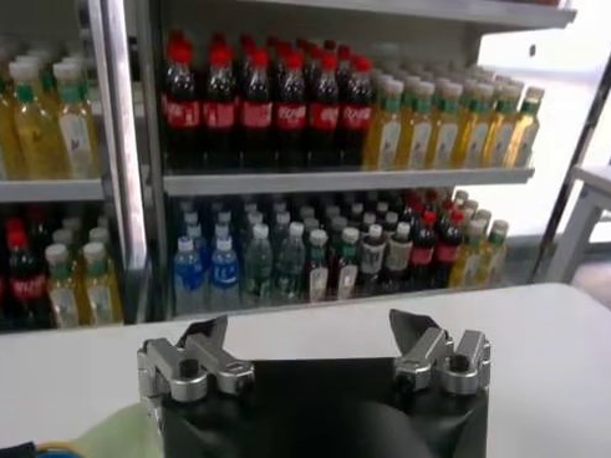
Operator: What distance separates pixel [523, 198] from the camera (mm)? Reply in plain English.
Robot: The distance from the camera to pixel [523, 198] comes out to 1818 mm.
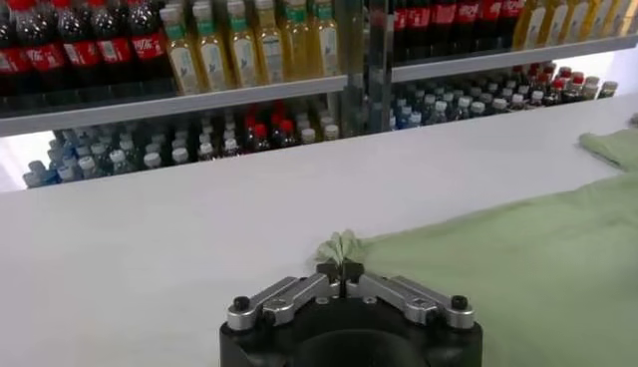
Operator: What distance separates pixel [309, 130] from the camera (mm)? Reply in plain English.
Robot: The distance from the camera to pixel [309, 130] comes out to 967 mm.
